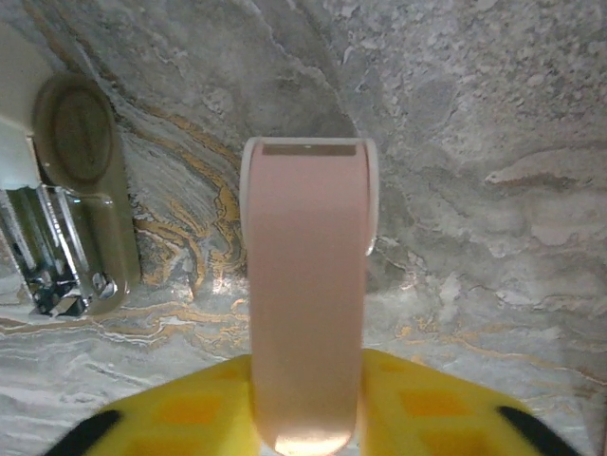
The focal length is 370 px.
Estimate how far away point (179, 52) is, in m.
0.09
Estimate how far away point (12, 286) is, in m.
0.12
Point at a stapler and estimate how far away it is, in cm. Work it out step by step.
Location: (66, 222)
Opposite edges: (40, 55), (80, 314)
Span in the image = √((80 − 40)² + (314 − 55)²) = 262 px
Actual span ≈ 6.0 cm
Depth = focal length × actual span ÷ span in the image = 370 × 6.0 ÷ 262 = 8.5 cm
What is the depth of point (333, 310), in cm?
7.0
